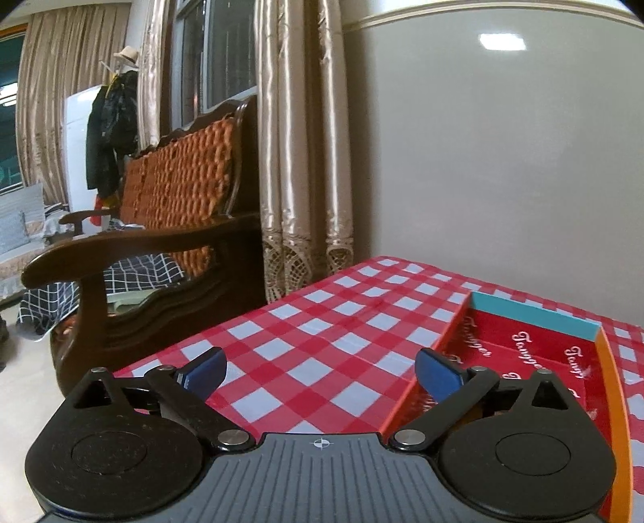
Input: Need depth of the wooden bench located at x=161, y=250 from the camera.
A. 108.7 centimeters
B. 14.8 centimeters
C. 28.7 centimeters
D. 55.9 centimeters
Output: D. 55.9 centimeters
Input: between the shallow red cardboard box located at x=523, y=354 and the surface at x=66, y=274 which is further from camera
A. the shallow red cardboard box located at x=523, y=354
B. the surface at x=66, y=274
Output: B. the surface at x=66, y=274
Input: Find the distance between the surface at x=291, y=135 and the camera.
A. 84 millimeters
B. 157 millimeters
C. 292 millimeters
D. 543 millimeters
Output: D. 543 millimeters
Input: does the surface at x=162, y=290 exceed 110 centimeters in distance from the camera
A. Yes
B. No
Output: B. No
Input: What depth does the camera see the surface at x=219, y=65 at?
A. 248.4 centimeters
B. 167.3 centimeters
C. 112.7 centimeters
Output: C. 112.7 centimeters
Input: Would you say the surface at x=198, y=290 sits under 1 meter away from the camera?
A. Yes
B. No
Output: A. Yes
